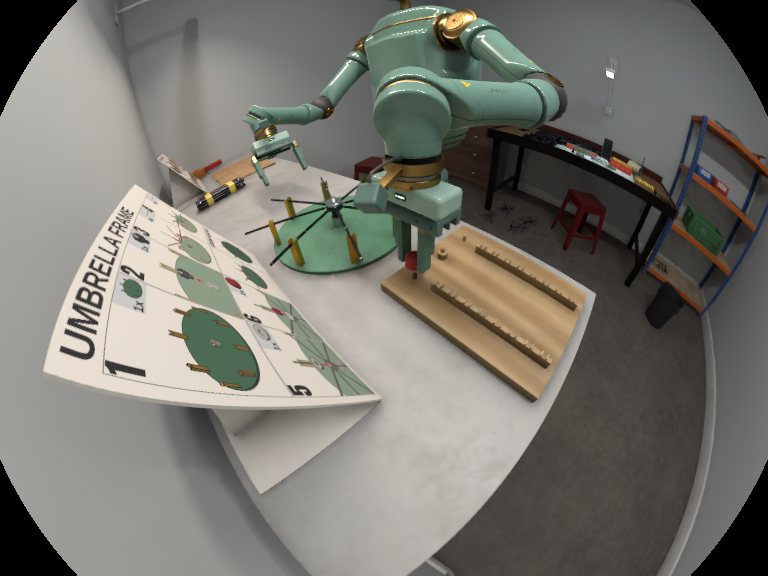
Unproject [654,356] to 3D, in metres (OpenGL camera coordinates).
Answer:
(1.749, -0.443, -0.916)

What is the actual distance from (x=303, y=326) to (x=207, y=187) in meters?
1.141

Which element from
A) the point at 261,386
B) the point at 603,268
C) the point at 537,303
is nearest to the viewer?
the point at 261,386

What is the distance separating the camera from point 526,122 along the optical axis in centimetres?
25.5

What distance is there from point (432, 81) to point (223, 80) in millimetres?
1781

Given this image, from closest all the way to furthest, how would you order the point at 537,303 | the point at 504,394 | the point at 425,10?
1. the point at 504,394
2. the point at 537,303
3. the point at 425,10

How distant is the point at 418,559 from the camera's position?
14.7cm

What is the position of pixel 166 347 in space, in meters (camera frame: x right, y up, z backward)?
(-0.127, -0.035, -0.107)

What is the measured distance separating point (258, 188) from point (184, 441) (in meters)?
0.856

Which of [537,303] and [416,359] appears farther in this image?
[537,303]

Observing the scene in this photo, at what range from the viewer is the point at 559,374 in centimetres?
27.3

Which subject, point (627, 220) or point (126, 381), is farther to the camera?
point (627, 220)

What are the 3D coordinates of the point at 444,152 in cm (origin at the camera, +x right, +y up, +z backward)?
(65.1, 145.8, -240.8)

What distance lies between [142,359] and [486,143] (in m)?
2.608

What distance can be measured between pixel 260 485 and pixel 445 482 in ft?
0.681

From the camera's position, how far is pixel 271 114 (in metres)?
0.556

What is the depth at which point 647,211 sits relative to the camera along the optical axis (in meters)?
1.308

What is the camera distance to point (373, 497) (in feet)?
0.662

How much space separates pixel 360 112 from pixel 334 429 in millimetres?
2363

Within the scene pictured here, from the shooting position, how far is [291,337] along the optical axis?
0.876 feet

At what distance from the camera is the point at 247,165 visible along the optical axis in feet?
3.474

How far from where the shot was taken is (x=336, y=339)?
347 mm

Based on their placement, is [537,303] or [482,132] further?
[482,132]
